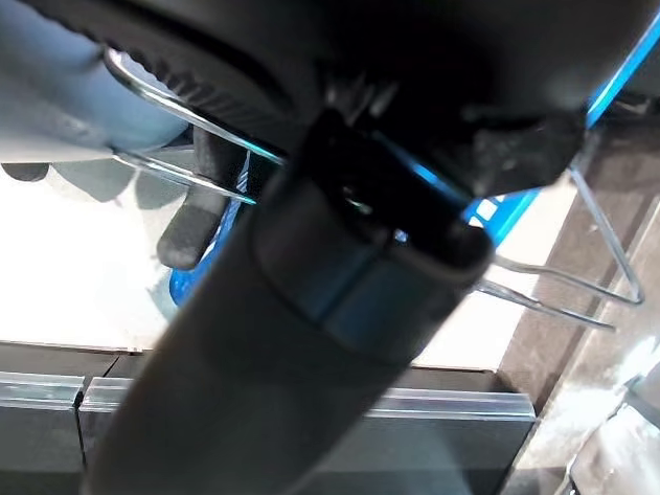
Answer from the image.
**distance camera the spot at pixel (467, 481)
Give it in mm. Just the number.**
656

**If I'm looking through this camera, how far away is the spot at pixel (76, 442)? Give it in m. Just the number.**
0.477

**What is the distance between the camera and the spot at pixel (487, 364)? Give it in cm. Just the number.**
75.8

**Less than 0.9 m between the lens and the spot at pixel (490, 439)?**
yes

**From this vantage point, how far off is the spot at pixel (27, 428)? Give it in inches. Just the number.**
17.9

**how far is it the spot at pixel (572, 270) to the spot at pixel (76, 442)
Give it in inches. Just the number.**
36.2

